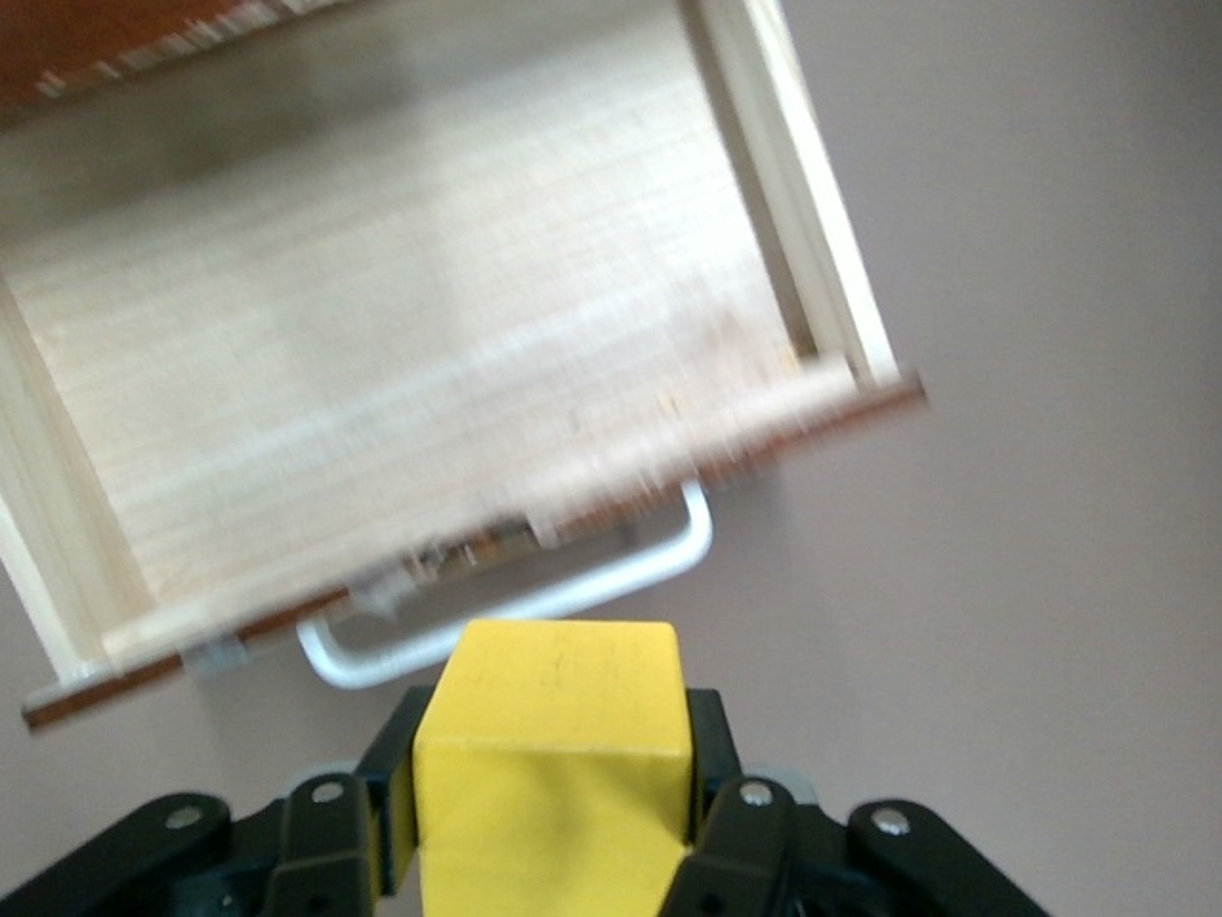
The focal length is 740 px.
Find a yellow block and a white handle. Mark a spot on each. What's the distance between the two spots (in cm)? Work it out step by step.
Yellow block: pixel (554, 740), depth ≈ 13.0 cm
White handle: pixel (350, 669), depth ≈ 31.3 cm
Difference in the image plane ≈ 10.9 cm
Depth difference = 31.3 - 13.0 = 18.3 cm
Distance = √(difference in the image plane² + depth difference²) = √(10.9² + 18.3²) = 21.3 cm
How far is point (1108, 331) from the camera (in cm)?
42.7
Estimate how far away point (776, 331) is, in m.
0.310
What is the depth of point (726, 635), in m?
0.432
